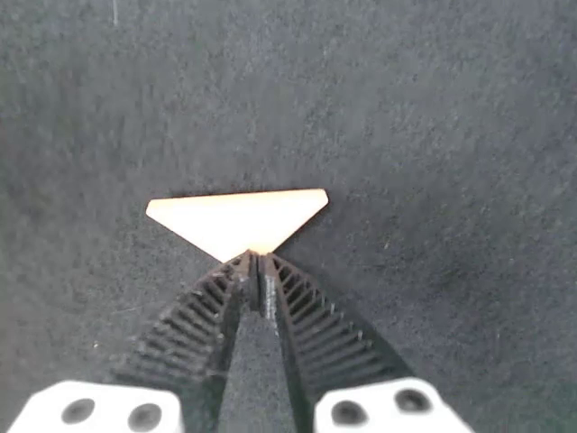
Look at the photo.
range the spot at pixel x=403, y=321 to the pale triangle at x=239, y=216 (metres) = 0.06
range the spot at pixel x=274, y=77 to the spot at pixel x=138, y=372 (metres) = 0.07
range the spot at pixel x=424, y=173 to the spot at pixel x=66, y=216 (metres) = 0.10
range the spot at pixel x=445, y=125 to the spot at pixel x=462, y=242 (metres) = 0.04
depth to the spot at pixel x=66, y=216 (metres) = 0.12
